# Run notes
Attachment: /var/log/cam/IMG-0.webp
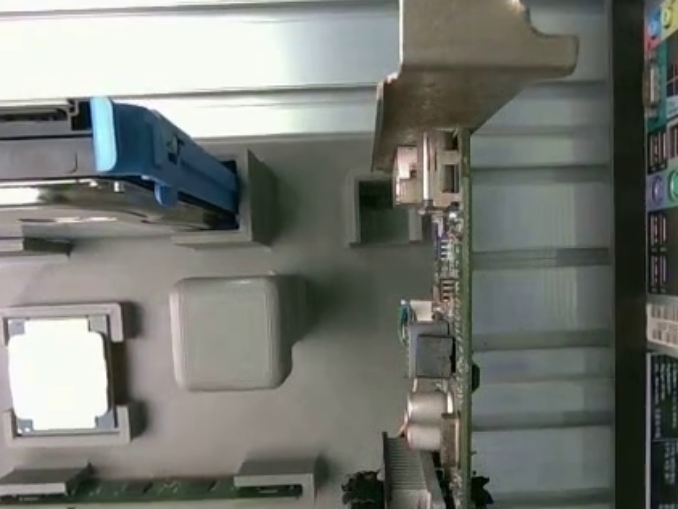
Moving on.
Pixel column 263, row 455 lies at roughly 29.9 cm from the camera.
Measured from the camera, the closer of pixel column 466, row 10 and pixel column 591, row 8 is pixel column 466, row 10.
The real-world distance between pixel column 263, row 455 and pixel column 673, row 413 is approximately 19.4 cm.
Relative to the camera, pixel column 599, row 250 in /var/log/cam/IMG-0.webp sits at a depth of 29.6 cm.
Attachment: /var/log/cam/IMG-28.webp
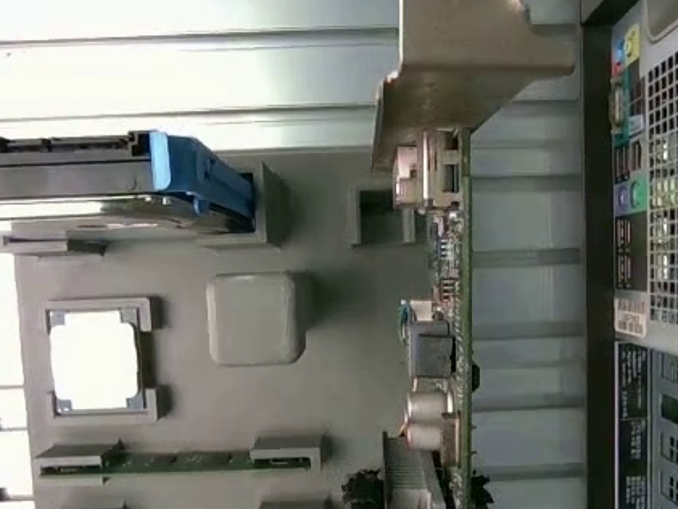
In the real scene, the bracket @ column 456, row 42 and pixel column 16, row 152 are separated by 15.5 cm, point to point.
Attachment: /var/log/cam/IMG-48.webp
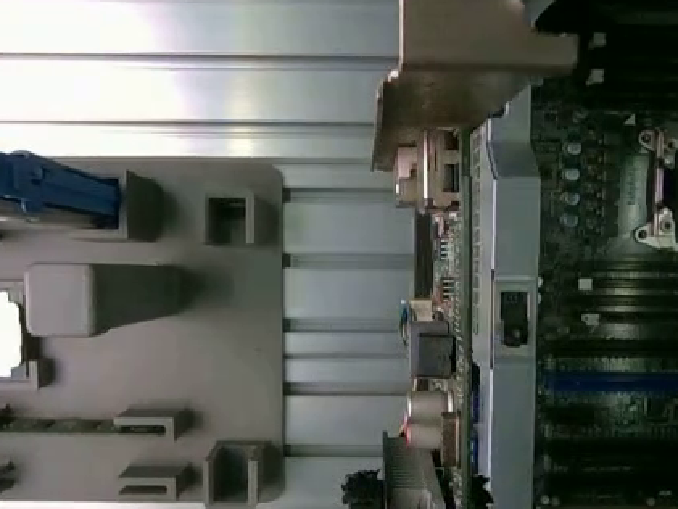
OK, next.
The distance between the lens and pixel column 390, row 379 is 38.8 cm.
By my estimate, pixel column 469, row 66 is 8.5 cm from the camera.
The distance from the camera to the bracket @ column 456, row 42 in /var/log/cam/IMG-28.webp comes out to 8.6 cm.
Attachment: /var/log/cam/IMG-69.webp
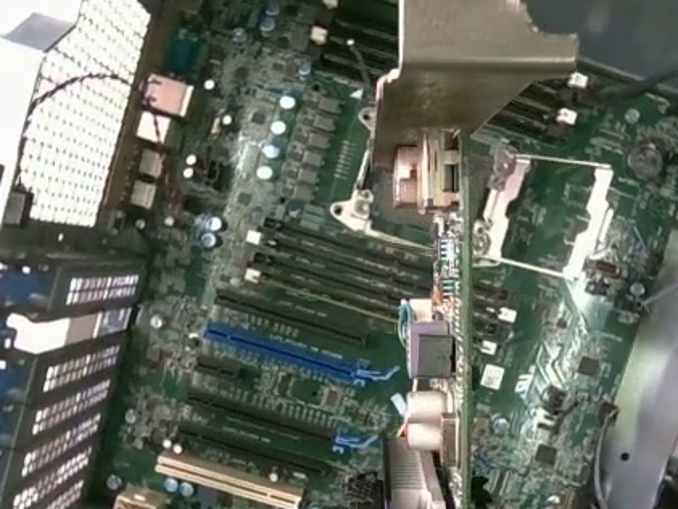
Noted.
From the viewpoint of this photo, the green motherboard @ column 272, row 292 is 37.1 cm away.
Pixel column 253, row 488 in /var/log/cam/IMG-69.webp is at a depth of 36.0 cm.
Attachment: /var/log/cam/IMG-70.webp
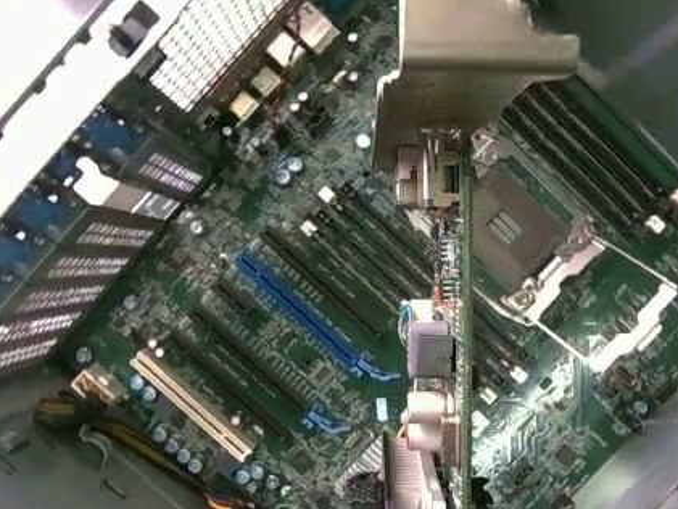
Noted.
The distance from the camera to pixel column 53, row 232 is 26.7 cm.
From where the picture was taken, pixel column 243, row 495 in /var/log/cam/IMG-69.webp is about 35.7 cm away.
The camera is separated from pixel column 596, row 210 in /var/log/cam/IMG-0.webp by 29.6 cm.
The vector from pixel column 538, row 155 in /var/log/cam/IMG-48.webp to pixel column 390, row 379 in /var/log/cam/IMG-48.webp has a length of 16.0 cm.
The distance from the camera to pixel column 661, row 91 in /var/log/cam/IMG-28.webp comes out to 26.8 cm.
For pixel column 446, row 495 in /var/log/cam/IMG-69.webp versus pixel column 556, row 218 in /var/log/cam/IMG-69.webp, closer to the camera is pixel column 446, row 495 in /var/log/cam/IMG-69.webp.
